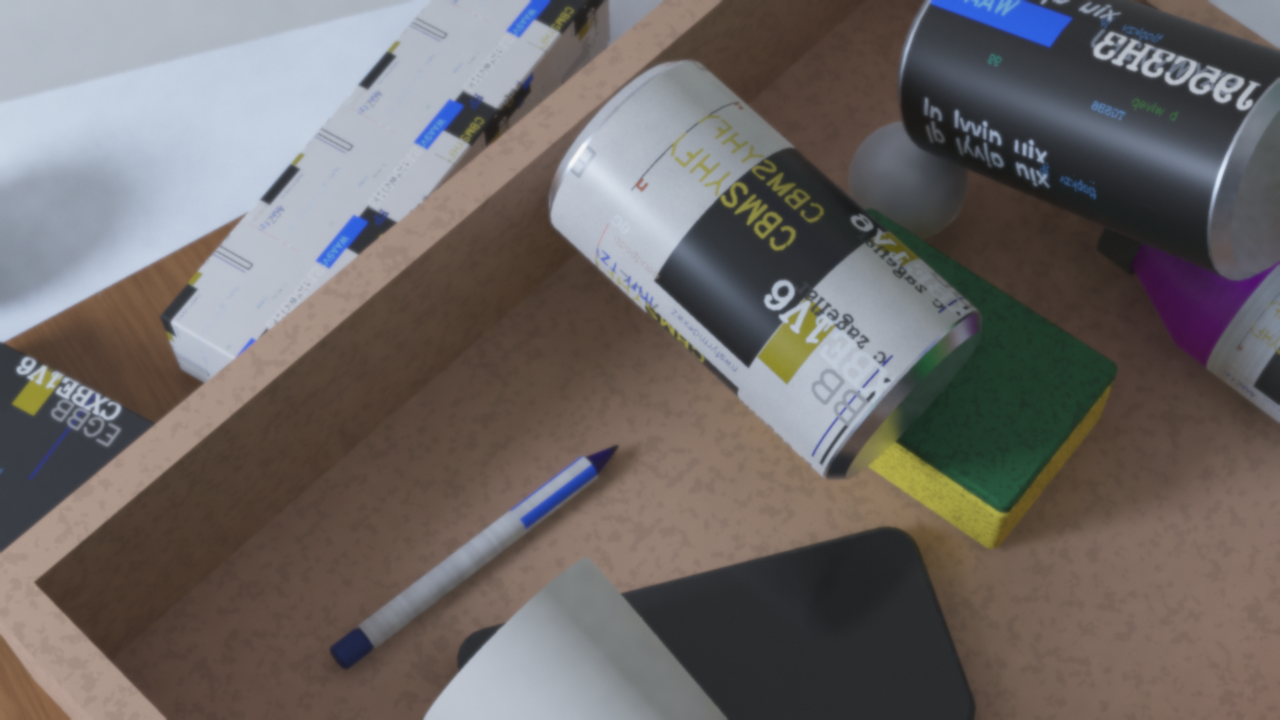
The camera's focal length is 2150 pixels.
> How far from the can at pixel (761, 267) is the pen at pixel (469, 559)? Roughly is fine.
about 14 centimeters
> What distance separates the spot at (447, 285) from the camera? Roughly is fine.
about 67 centimeters
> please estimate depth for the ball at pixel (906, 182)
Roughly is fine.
about 70 centimeters
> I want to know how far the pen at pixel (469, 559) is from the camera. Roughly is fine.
about 67 centimeters
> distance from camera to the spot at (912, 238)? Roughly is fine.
about 69 centimeters
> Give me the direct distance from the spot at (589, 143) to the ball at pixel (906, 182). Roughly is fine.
about 13 centimeters
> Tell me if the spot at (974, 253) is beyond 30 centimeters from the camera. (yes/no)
yes
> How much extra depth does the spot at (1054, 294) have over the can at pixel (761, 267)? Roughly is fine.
about 11 centimeters
